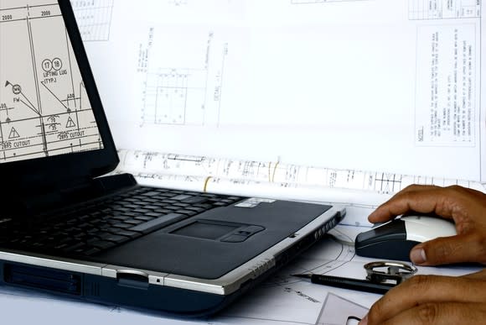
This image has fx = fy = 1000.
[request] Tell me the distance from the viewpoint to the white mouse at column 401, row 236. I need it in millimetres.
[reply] 906
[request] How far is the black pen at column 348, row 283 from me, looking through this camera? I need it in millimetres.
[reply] 836
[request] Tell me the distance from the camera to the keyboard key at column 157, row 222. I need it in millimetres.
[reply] 887
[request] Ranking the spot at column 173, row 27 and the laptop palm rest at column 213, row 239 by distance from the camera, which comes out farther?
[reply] spot at column 173, row 27
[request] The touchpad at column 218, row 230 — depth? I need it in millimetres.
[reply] 881
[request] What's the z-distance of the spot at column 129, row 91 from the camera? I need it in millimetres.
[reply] 1284
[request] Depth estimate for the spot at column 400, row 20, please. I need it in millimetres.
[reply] 1184
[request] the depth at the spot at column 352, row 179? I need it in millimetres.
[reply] 1151
